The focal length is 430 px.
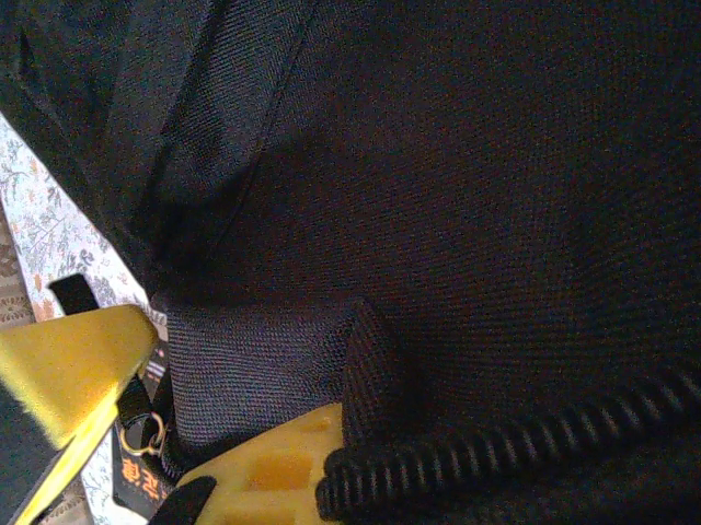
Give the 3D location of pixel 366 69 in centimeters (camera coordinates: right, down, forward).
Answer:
(0.5, -7.2, 15.8)

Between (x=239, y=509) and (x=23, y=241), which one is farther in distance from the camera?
(x=23, y=241)

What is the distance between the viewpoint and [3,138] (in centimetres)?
51.9

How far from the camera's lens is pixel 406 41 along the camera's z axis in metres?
0.15

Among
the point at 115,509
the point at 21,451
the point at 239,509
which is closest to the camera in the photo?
the point at 239,509

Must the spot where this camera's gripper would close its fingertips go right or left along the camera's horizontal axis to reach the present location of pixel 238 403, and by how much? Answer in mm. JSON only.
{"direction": "left", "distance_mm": 34}

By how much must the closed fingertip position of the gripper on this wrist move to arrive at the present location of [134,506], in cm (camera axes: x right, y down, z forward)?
(-22.7, 21.6, 34.0)

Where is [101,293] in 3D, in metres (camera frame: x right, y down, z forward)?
(-0.259, 0.032, 0.436)

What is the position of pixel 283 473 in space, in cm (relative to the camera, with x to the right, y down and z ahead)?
(-1.2, 3.6, 7.2)

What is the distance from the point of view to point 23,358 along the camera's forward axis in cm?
10.6

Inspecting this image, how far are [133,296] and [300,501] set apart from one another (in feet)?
1.29

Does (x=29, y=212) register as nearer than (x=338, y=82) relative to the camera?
No

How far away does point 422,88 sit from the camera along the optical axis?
0.469ft

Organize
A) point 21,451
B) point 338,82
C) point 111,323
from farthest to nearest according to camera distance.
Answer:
point 338,82 > point 111,323 > point 21,451

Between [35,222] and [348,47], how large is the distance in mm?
514

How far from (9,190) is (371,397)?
0.64 meters

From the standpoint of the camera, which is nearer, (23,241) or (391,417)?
(391,417)

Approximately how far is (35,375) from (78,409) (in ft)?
0.04

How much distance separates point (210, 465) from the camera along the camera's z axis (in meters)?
0.07

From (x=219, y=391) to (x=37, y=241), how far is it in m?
0.52

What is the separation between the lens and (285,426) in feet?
0.26

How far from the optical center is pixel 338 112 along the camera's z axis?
0.17 m

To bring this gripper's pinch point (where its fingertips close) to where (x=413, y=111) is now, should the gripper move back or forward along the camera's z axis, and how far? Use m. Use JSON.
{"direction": "forward", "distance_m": 0.051}

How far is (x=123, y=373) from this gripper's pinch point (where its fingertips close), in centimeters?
7.3

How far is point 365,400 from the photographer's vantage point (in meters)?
0.09

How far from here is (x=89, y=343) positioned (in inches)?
4.65

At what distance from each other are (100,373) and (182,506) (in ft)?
0.25
